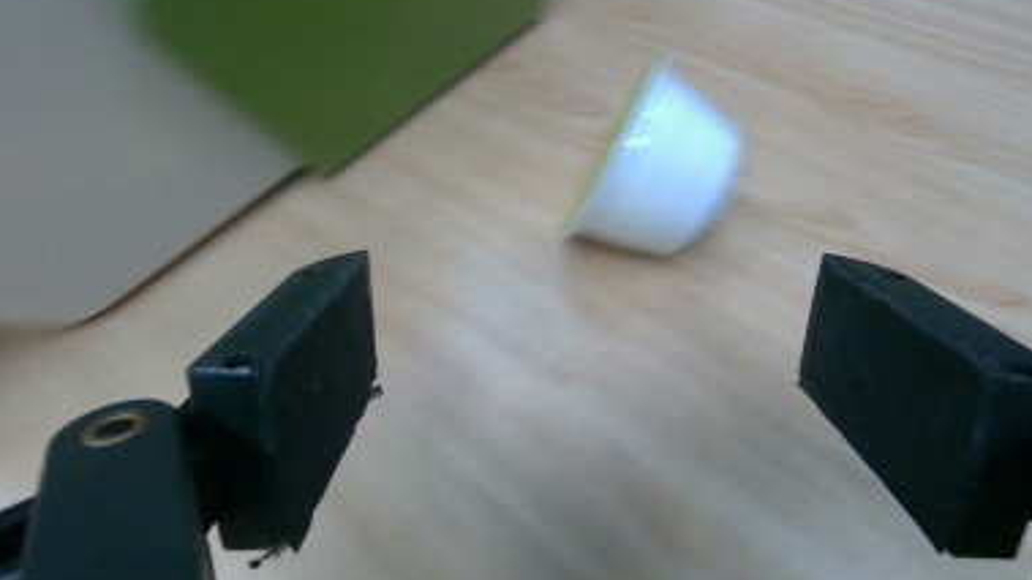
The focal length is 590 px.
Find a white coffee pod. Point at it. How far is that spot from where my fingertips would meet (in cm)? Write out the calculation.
Where the fingertips would meet: at (576, 298), depth ~ 11.2 cm
White coffee pod: at (652, 202), depth ~ 15.2 cm
Forward = object depth - fingertip depth = 15.2 - 11.2 = 4.0 cm
Right of the fingertips ~ 2.2 cm
Down from the fingertips ~ -2.2 cm
Distance = sqrt(forward**2 + right**2 + down**2) = sqrt(4.0**2 + 2.2**2 + (-2.2)**2) = 5.1 cm
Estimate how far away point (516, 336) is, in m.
0.153
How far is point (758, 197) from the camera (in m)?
0.183
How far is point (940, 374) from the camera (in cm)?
6.9
